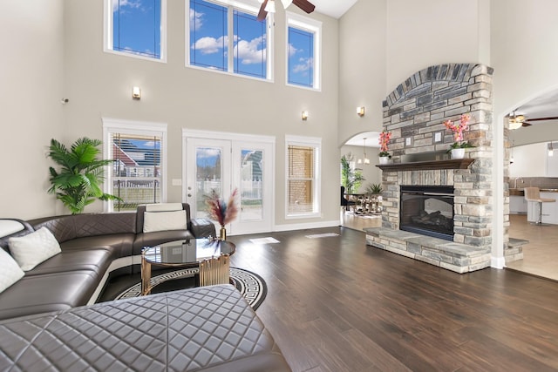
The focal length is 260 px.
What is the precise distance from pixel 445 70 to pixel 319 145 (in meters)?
3.16

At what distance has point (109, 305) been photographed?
56.8 inches

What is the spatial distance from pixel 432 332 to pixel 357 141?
29.4ft

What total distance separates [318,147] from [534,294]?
478cm

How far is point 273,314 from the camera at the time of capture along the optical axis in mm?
2359

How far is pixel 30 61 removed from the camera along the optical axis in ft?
11.2

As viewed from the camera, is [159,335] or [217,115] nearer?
[159,335]

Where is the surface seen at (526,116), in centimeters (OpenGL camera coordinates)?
(669, 189, -698)

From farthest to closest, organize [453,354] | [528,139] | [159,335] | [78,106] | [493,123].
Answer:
[528,139], [78,106], [493,123], [453,354], [159,335]

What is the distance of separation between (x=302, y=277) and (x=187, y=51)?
192 inches

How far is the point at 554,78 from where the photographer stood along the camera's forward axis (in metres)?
3.13

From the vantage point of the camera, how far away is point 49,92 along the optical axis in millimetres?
3891

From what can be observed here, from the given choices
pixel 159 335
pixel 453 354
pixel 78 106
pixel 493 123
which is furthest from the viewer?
pixel 78 106

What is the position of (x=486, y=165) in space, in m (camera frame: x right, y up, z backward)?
(2.92, 0.29, -3.63)

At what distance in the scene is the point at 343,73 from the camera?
21.9ft

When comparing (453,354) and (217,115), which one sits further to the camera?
(217,115)

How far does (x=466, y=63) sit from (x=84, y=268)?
5375mm

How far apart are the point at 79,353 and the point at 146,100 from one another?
486 cm

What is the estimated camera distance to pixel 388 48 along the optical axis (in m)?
5.13

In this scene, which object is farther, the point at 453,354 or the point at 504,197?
the point at 504,197

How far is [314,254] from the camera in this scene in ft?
14.0

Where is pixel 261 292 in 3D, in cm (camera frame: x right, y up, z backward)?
(-19, -117, -284)

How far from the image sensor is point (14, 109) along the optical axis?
3053 millimetres
